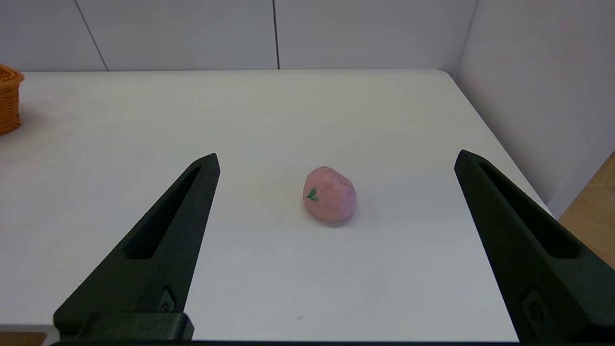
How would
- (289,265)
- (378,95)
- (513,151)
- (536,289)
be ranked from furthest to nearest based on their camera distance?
(378,95) > (513,151) > (289,265) > (536,289)

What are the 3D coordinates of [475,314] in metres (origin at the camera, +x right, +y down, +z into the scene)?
(0.136, 0.112, 0.249)

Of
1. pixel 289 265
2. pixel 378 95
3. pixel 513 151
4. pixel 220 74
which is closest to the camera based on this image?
pixel 289 265

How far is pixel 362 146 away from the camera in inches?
17.15

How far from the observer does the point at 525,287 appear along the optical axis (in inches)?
3.12

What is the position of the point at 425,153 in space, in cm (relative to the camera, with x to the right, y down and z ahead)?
(16.0, -2.9, 42.0)

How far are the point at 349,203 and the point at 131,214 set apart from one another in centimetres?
24.1

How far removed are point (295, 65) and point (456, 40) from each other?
32.8 centimetres

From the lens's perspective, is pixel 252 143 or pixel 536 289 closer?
pixel 536 289

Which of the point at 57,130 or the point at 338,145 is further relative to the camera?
the point at 57,130

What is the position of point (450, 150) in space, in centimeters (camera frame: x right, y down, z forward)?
(19.6, -3.3, 42.5)

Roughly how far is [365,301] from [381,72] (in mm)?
513

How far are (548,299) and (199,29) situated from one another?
0.691m

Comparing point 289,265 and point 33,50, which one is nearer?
point 289,265

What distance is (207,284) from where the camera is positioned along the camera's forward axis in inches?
10.84

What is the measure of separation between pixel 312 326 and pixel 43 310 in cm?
22.7

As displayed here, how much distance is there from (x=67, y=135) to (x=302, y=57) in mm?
441

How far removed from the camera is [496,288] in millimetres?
265

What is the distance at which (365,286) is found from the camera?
27.1 centimetres

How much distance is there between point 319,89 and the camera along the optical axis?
586 mm

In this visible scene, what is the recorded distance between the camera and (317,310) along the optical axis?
254mm

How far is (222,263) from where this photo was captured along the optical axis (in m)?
0.292

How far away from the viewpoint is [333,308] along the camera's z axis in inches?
10.05
